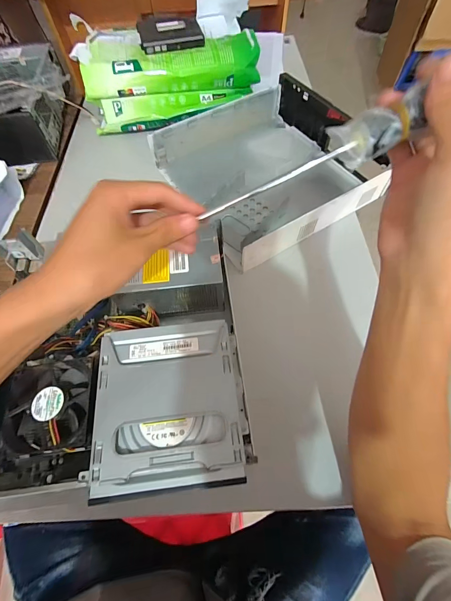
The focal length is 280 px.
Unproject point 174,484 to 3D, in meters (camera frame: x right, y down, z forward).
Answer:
(-0.048, 0.174, 0.264)

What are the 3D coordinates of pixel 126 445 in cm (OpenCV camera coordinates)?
(-9.9, 14.5, 27.9)

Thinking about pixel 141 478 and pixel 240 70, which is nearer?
pixel 141 478

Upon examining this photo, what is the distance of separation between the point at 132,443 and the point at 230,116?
0.640 m

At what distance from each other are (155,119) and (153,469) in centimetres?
68.0

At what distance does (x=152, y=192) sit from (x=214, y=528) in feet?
2.091

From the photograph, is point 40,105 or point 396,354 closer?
point 396,354

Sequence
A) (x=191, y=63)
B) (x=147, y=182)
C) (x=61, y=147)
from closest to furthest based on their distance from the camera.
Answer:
(x=147, y=182), (x=191, y=63), (x=61, y=147)

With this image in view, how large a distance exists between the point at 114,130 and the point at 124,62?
130mm

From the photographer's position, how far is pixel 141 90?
2.012 ft

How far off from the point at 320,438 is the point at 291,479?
60 mm

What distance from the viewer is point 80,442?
27.9cm

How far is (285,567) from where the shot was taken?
1.499 feet

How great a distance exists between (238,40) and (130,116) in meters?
0.291

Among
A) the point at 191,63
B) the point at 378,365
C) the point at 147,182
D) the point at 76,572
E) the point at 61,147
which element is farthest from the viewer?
the point at 61,147

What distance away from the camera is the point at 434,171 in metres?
0.177

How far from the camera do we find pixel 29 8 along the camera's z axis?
160.6 centimetres

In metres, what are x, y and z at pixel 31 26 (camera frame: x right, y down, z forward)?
(-1.091, -1.544, 1.578)

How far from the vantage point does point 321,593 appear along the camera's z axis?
1.407 feet

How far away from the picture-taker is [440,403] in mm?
227

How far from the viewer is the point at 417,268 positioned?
0.658 ft

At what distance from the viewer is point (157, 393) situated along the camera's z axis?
0.298 m

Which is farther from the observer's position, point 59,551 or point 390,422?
point 59,551
